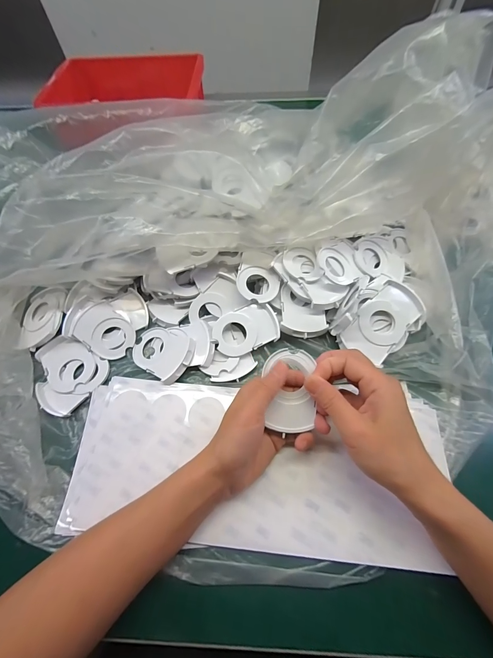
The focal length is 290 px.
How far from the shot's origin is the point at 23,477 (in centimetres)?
27.7

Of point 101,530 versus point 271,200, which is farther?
point 271,200

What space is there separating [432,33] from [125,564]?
0.53 meters

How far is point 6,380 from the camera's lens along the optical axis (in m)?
0.32

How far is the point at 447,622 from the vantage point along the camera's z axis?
0.23 m

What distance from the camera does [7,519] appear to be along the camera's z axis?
0.870ft

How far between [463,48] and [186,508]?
1.819 feet

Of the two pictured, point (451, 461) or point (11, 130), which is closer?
point (451, 461)

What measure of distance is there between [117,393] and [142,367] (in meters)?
0.04

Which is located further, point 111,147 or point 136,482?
point 111,147

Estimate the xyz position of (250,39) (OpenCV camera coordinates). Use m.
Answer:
(0.013, -0.836, 0.824)

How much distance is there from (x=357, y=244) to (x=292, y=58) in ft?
2.73

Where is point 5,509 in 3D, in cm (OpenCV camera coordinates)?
(-22.6, 16.9, 26.7)

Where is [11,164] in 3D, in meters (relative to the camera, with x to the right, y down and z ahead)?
(-0.296, -0.207, 0.359)

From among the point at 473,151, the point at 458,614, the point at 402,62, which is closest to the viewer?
the point at 458,614

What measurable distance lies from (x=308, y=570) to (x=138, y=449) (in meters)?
0.19

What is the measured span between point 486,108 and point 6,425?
60.1 centimetres

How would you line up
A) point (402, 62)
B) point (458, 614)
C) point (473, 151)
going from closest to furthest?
point (458, 614)
point (402, 62)
point (473, 151)

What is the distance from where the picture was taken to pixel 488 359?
29.4cm

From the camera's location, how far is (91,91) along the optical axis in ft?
2.00

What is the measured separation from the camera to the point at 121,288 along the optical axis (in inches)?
15.03

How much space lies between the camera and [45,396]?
1.086 ft

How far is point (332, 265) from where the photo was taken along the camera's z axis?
35.1 cm
